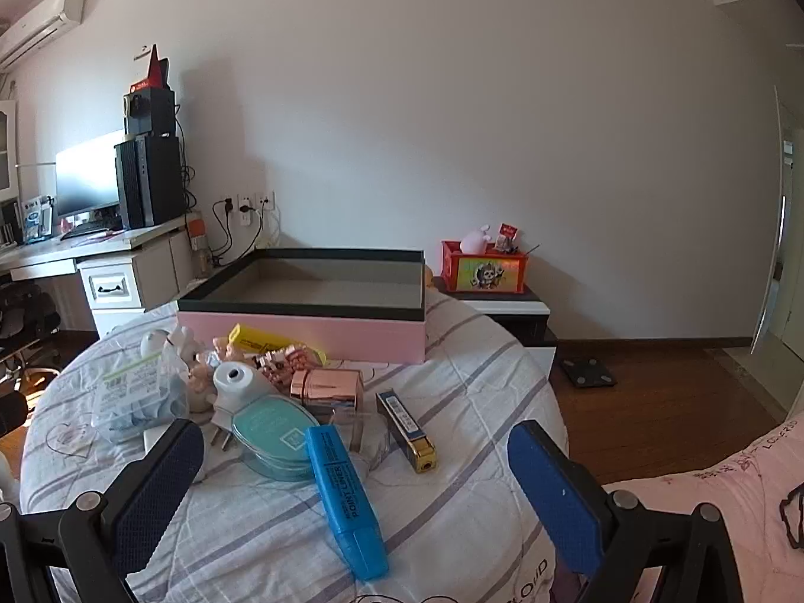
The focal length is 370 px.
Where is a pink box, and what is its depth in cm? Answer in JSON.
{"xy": [292, 290], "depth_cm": 56.2}
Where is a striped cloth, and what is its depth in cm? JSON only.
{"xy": [246, 586], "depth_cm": 15.5}
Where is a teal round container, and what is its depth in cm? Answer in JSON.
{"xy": [272, 426], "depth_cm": 24.7}
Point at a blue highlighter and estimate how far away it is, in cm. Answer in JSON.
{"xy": [351, 519], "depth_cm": 18.0}
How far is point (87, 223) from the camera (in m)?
1.489
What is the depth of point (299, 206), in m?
1.529
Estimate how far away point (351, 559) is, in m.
0.165
